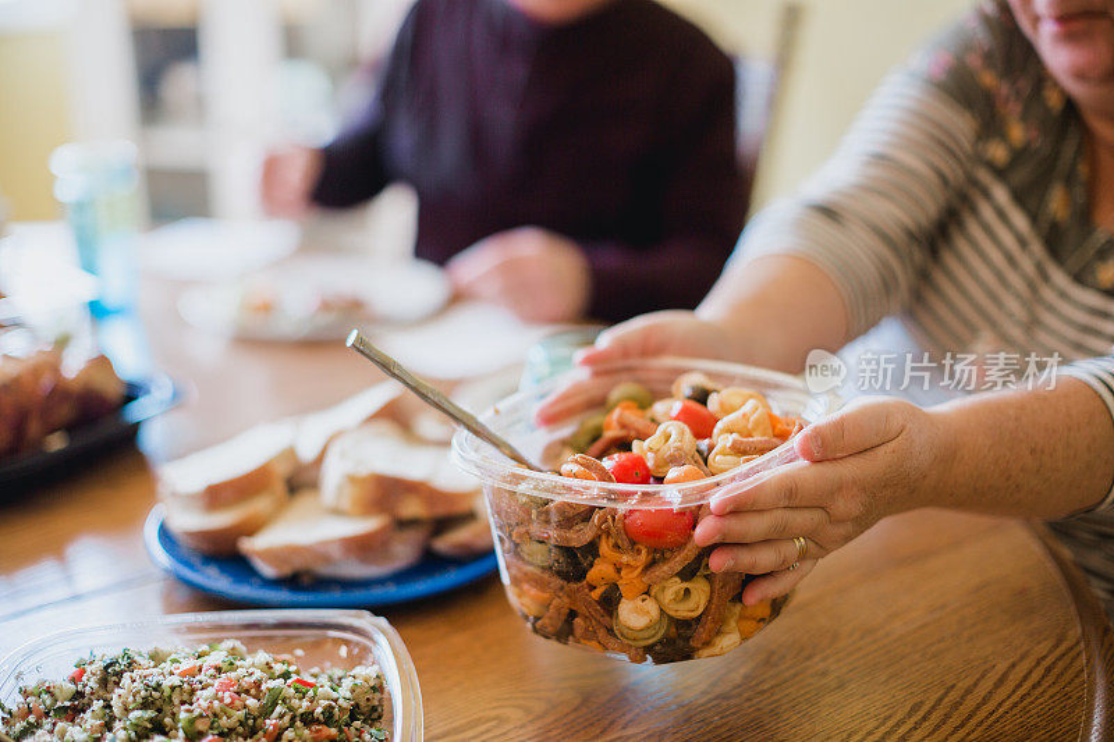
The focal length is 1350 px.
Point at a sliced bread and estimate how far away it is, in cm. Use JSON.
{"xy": [332, 543], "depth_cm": 86.9}
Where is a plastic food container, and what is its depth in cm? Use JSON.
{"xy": [589, 522], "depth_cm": 72.7}
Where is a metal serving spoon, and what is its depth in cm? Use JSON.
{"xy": [435, 398], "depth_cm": 78.2}
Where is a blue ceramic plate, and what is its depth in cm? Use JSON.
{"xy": [305, 592], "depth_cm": 86.6}
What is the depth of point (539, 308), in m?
1.363
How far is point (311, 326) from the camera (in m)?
1.304
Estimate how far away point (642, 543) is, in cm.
72.5
